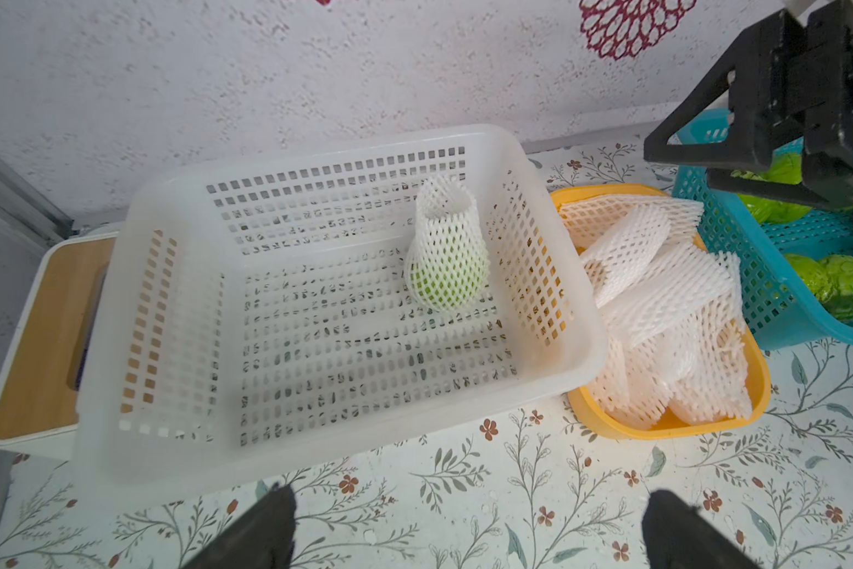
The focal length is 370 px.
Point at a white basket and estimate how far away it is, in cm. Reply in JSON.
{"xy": [271, 359], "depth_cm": 35.2}
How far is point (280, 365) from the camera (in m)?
0.348
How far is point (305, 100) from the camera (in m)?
0.424
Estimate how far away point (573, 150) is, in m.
0.510
